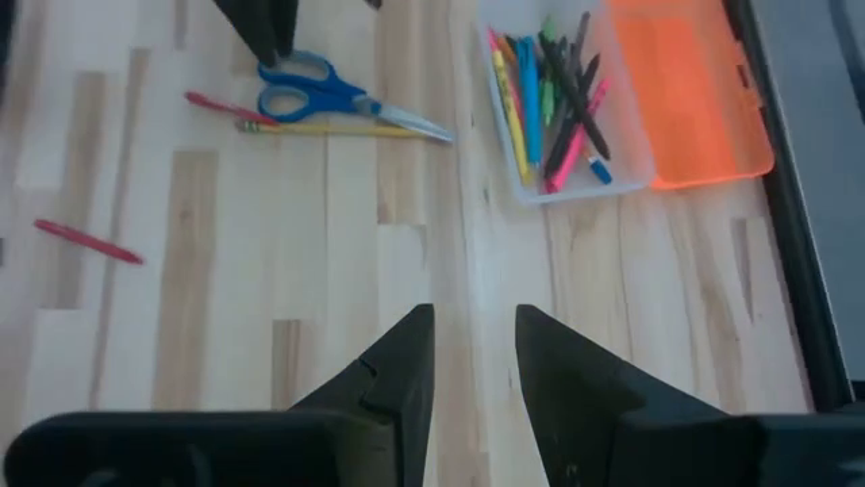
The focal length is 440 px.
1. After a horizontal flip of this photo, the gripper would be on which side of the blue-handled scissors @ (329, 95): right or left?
Left
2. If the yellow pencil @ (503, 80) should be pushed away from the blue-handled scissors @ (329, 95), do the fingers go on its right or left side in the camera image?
Left
